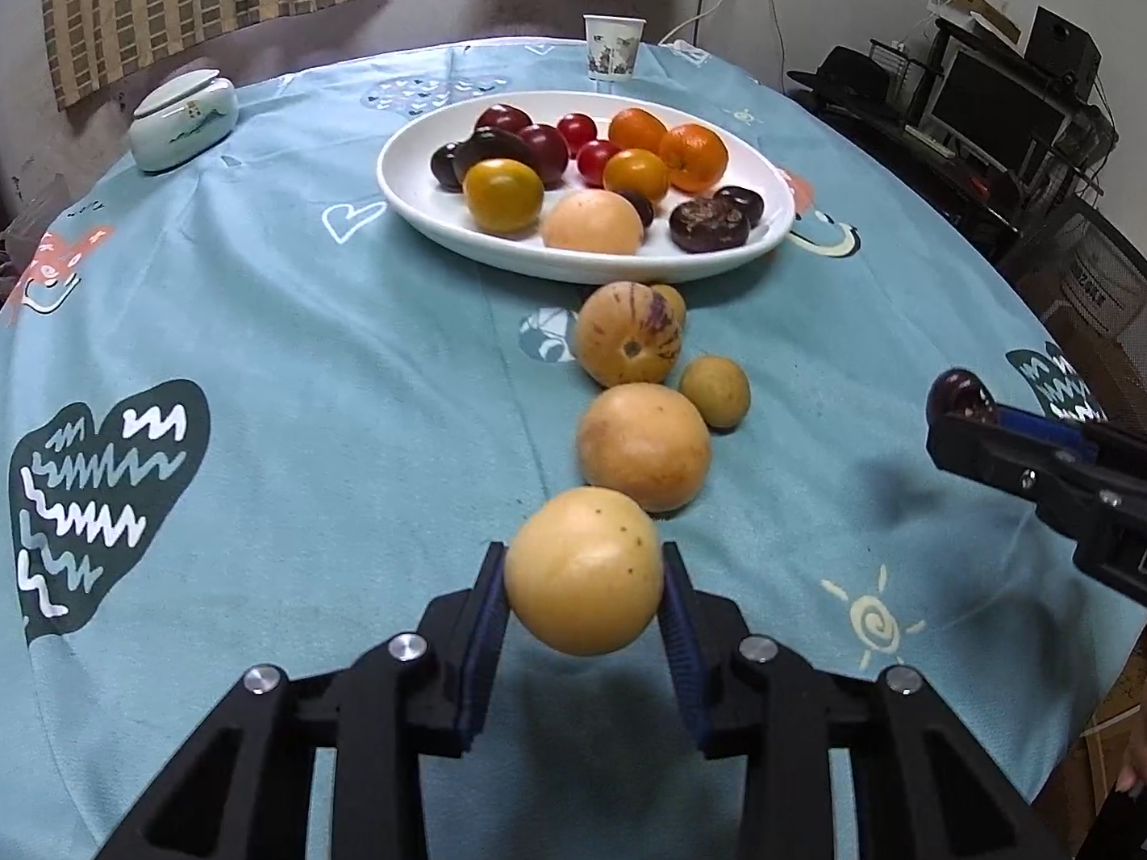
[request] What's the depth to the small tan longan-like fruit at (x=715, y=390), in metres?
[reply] Around 0.178 m
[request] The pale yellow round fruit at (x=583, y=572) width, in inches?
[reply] Around 1.4 in
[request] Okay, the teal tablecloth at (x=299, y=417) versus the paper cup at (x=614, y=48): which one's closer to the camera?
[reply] The teal tablecloth
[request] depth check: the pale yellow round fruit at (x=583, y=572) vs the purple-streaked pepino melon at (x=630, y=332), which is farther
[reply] The purple-streaked pepino melon
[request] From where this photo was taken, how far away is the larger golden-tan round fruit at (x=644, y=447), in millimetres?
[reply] Around 149 mm
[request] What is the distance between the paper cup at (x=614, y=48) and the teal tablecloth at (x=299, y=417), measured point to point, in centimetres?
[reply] Around 52.6 cm
